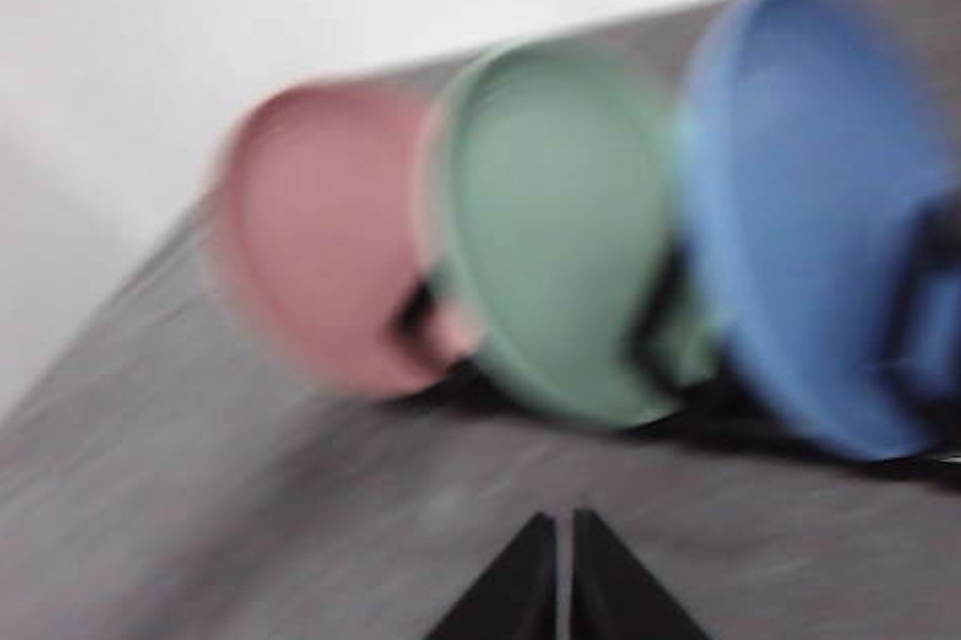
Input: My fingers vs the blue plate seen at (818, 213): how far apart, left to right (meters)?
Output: Around 0.111 m right.
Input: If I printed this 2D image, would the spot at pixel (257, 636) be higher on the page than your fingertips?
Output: No.
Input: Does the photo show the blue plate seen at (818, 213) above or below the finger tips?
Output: The blue plate seen at (818, 213) appears above the finger tips in the photo.
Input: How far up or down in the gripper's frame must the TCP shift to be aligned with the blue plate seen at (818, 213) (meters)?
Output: The gripper should go 0.026 m down.
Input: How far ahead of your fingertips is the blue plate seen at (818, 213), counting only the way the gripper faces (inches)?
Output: 11.1 in.
